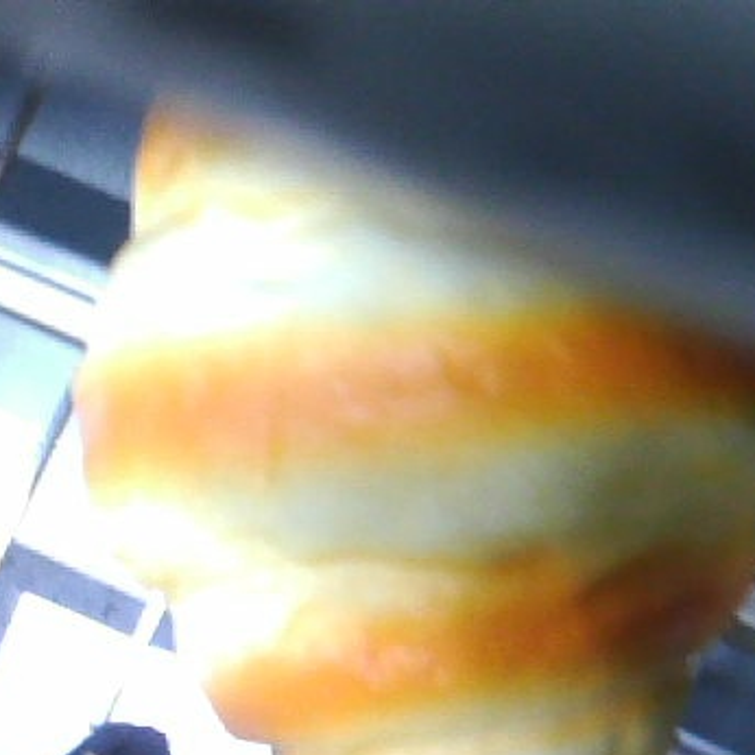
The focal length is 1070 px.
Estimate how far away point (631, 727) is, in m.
0.110
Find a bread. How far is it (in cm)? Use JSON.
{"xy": [441, 496], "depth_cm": 9.9}
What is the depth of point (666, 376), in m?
0.103
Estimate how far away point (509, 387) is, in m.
0.099
